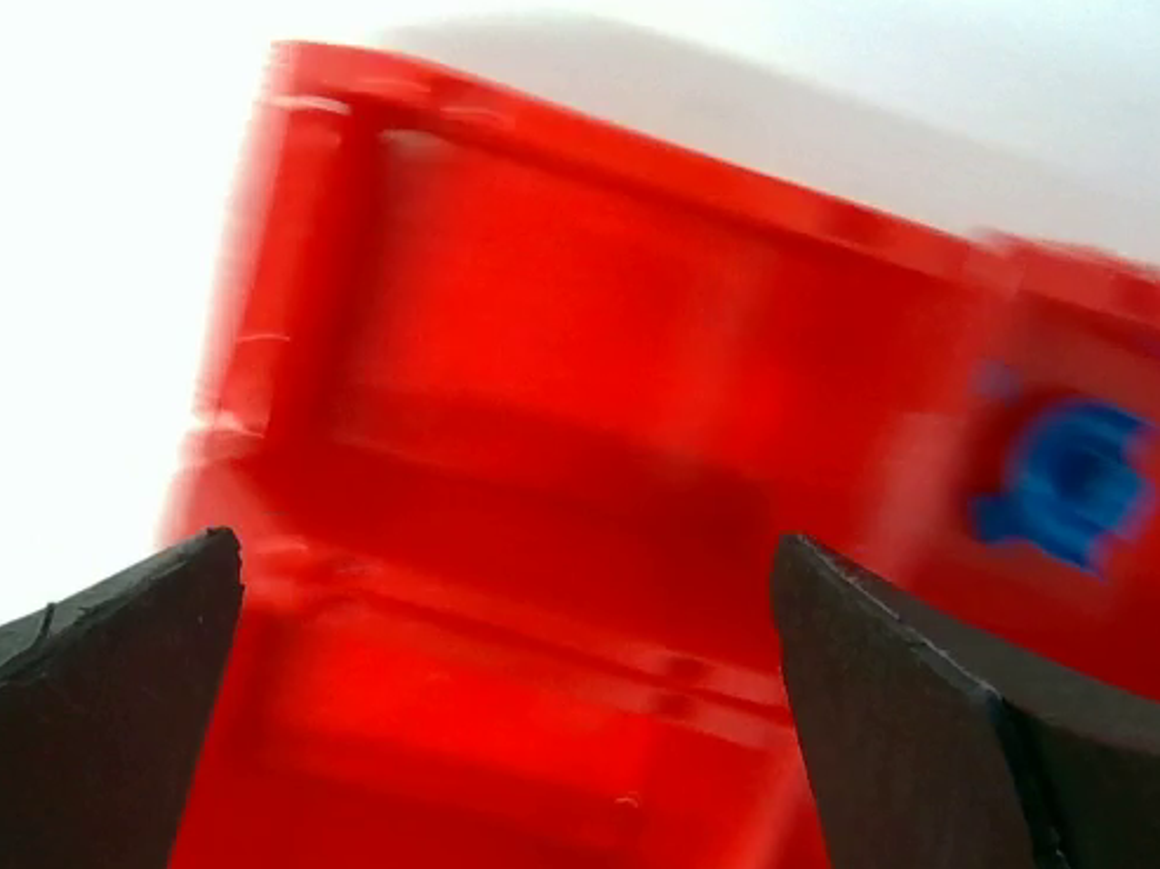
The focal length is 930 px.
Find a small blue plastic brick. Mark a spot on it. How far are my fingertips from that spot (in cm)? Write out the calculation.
Where the fingertips would meet: pixel (501, 550), depth ≈ 14.9 cm
Small blue plastic brick: pixel (1076, 493), depth ≈ 26.9 cm
Forward = object depth - fingertip depth = 26.9 - 14.9 = 12.0 cm
Right of the fingertips ≈ 16.4 cm
Down from the fingertips ≈ -0.2 cm
Distance = sqrt(forward^2 + right^2 + down^2) = sqrt(12.0^2 + 16.4^2 + (-0.2)^2) = 20.3 cm
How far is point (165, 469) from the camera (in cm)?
29.8
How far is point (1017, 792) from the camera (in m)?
0.072
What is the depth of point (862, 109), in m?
0.263
